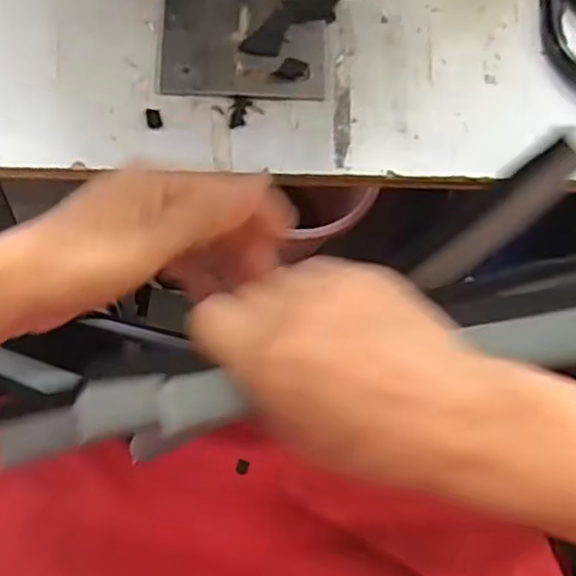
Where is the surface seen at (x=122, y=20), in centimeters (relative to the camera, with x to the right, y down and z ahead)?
(-9.7, -15.7, 38.9)

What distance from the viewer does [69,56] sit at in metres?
0.377

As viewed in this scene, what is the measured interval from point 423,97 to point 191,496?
0.302 metres

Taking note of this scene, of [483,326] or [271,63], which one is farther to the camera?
[271,63]

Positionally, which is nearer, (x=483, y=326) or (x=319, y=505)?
(x=483, y=326)

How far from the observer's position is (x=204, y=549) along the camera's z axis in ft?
1.473

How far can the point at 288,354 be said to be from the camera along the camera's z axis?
263mm

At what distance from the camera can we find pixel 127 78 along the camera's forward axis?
0.376 m

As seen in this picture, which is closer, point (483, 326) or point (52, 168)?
point (483, 326)

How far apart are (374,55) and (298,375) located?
0.223 m

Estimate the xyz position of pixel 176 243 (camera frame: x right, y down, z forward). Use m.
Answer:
(-0.048, -0.019, 0.287)

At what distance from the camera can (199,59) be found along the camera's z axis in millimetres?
384

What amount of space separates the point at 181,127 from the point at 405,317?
0.580ft

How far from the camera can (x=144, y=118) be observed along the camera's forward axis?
0.370 meters

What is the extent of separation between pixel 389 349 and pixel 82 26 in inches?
10.47

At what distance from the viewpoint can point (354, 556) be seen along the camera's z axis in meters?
0.450

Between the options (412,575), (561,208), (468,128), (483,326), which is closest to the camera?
(483,326)

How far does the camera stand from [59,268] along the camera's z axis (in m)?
0.258

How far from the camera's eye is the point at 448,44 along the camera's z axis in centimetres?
41.0

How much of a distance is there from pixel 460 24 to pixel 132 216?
9.68 inches

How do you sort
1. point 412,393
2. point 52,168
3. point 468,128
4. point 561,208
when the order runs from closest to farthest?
1. point 412,393
2. point 52,168
3. point 468,128
4. point 561,208

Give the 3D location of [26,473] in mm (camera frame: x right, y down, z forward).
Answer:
(-183, 130, 447)

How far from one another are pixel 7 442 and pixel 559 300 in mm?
259
